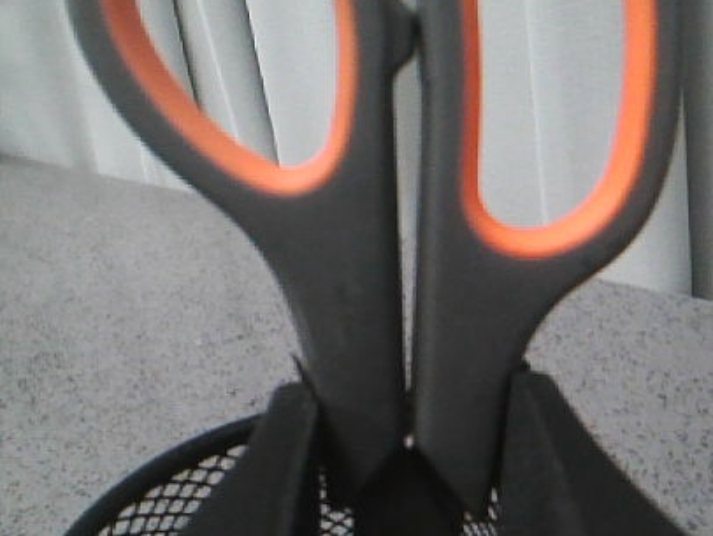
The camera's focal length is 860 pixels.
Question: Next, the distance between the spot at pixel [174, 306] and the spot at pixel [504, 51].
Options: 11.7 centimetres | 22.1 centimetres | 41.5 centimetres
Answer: 22.1 centimetres

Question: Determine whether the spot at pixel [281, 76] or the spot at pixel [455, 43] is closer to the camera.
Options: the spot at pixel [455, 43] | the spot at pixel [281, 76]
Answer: the spot at pixel [455, 43]

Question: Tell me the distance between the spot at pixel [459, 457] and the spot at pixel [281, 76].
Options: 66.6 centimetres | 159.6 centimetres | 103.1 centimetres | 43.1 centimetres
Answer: 43.1 centimetres

